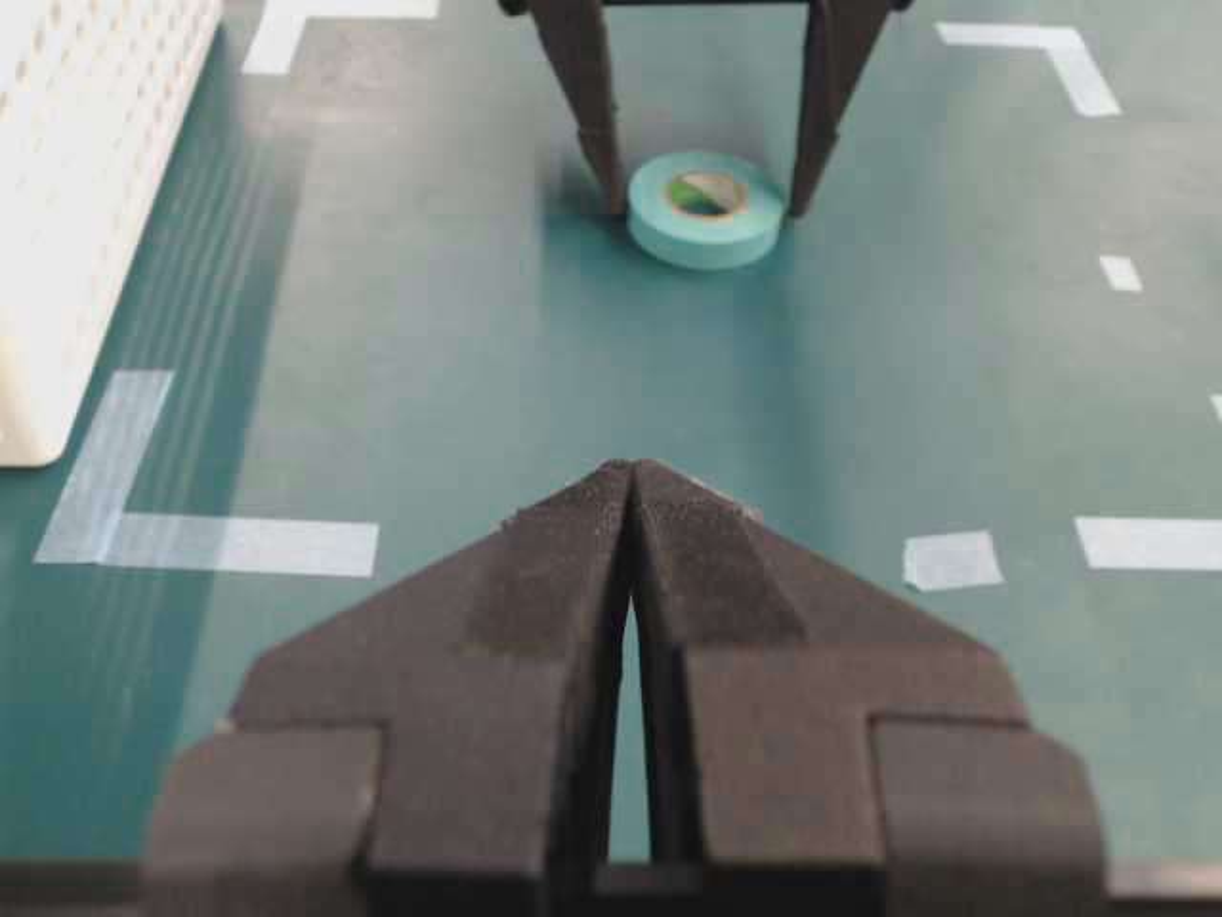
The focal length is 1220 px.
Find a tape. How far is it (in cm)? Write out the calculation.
Position in the image: (707, 211)
Opposite edges: (631, 210), (783, 210)
Size in pixels = 783 - 631 = 152 px
Actual size ~ 5.5 cm
Depth = focal length * actual size / size in pixels = 1220 * 5.5 / 152 = 44.1 cm
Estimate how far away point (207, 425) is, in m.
0.356
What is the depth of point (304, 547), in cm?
32.8
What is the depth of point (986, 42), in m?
0.536
